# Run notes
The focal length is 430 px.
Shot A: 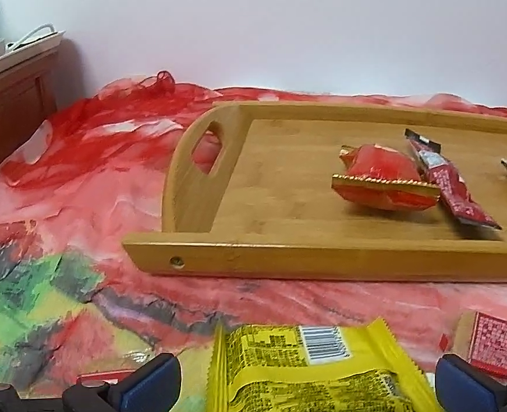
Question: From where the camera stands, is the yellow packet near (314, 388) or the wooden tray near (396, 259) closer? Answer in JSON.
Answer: {"value": "yellow packet"}

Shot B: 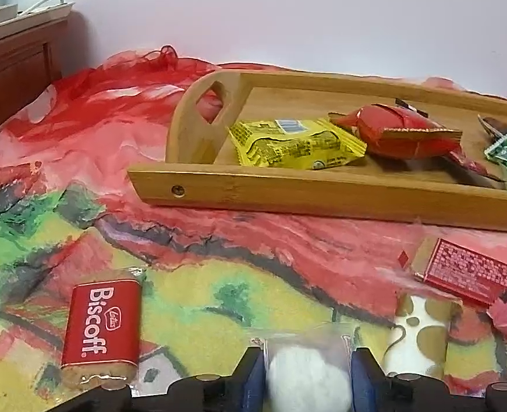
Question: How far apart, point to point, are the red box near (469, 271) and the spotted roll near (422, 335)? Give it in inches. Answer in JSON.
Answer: {"value_in": 2.3}

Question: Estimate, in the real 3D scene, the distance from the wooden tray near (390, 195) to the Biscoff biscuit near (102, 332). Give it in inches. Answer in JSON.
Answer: {"value_in": 6.6}

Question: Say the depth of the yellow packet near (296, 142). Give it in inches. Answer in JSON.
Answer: {"value_in": 10.9}

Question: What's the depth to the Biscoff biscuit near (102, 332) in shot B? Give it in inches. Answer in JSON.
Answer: {"value_in": 7.0}

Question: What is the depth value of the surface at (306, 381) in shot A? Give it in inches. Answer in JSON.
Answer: {"value_in": 6.2}

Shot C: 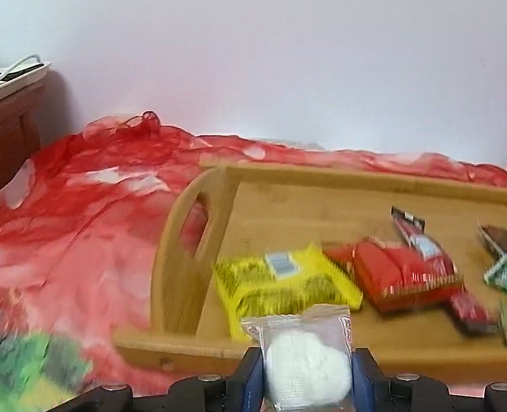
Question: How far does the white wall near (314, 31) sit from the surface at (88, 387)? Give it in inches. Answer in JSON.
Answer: {"value_in": 21.1}

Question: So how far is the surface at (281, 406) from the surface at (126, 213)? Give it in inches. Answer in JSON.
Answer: {"value_in": 12.2}

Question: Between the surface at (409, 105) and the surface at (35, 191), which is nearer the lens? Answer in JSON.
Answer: {"value": "surface at (35, 191)"}

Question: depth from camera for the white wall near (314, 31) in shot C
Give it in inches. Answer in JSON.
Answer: {"value_in": 23.1}

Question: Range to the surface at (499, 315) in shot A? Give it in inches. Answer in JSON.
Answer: {"value_in": 8.0}

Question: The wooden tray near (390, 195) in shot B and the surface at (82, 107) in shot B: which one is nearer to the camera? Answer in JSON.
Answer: {"value": "wooden tray near (390, 195) in shot B"}

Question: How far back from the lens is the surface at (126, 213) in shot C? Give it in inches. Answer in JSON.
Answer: {"value_in": 15.7}

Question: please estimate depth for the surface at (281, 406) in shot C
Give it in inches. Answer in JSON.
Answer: {"value_in": 4.8}

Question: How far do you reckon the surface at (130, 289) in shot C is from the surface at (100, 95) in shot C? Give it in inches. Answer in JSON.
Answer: {"value_in": 17.8}

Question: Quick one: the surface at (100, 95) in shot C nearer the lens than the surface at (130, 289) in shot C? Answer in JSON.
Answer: {"value": false}

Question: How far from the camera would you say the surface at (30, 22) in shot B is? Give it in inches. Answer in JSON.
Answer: {"value_in": 20.5}

